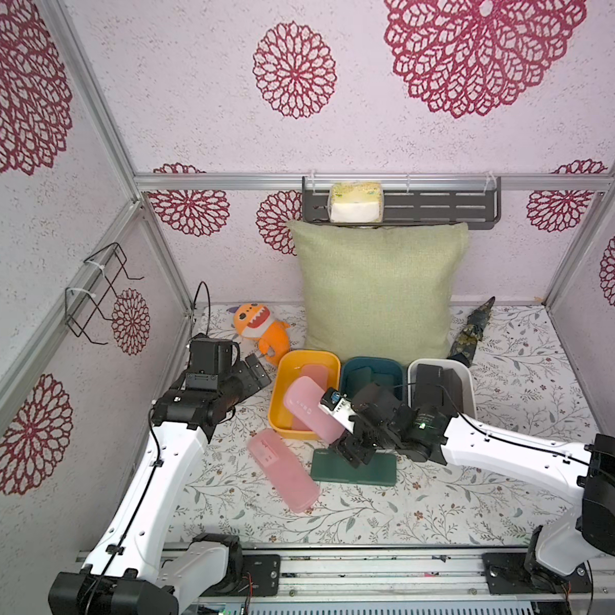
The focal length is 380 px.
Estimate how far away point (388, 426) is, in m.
0.596
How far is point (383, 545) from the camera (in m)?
0.800
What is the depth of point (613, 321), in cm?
99.3
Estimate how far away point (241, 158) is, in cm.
91.7
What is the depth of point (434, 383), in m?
1.002
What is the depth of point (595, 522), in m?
0.447
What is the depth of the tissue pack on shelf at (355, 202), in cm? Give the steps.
Physical size: about 10.8 cm
Edge pixels: (355, 180), (355, 224)
Apparent size = 224 - 180 = 44 px
Depth = focal length * physical size / apparent size = 380 * 10.8 / 44 = 93.3 cm
